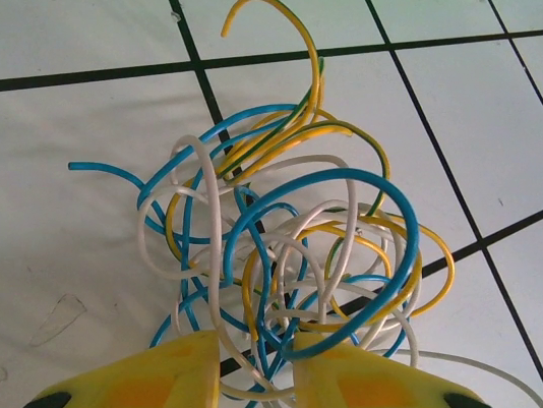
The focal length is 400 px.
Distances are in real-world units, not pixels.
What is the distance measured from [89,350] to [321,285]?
2.51 inches

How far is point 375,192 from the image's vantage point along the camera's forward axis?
163mm

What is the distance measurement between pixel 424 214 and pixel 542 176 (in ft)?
0.297

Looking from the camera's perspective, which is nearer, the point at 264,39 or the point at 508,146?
the point at 264,39

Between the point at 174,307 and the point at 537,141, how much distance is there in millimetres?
211

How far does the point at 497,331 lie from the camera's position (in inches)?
6.62

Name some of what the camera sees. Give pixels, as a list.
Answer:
- wiry blue-yellow-white cables (282,245)

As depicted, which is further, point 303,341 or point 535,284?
point 535,284

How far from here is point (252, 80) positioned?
15.3cm

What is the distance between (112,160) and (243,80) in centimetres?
5.9

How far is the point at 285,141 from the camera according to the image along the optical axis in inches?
5.32

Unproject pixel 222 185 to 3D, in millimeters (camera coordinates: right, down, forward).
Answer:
(-16, -6, 133)

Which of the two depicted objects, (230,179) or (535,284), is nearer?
(230,179)

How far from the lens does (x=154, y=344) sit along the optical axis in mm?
110

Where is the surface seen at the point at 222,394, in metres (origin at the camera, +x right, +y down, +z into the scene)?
(-0.014, 0.055, 0.115)

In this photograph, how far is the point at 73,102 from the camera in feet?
0.399

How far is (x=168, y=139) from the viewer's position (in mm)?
131

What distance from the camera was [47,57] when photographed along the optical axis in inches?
4.81
